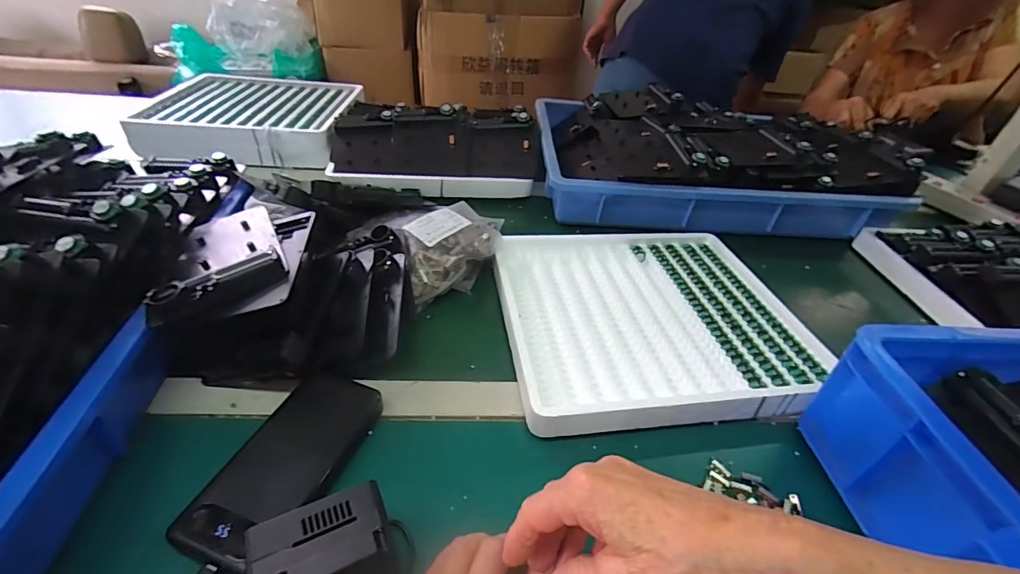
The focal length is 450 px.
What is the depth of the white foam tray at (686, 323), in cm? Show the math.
Opposite edges: (518, 386), (837, 358)
Real size ≈ 36.5 cm
Size in the image = √((837 − 518)² + (386 − 358)²) = 320 px
Depth = focal length × real size / size in the image = 450 × 36.5 / 320 = 51.3 cm
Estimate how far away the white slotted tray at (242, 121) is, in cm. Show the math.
Opposite edges: (122, 119), (331, 132)
Real size ≈ 39.0 cm
Size in the image = √((331 − 122)² + (132 − 119)²) = 209 px
Depth = focal length × real size / size in the image = 450 × 39.0 / 209 = 84.0 cm
